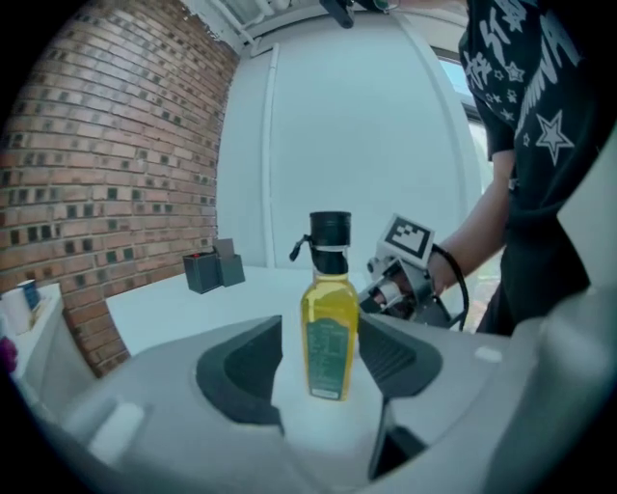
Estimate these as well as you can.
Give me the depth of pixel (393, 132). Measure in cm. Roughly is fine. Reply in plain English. Pixel (393, 132) has a depth from the camera of 50 centimeters.
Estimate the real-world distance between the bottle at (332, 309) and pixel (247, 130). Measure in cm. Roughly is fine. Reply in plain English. Taking depth into account, the bottle at (332, 309) and pixel (247, 130) are 98 centimeters apart.
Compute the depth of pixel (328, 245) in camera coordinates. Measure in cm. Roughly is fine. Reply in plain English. The distance from the camera to pixel (328, 245) is 9 centimeters.
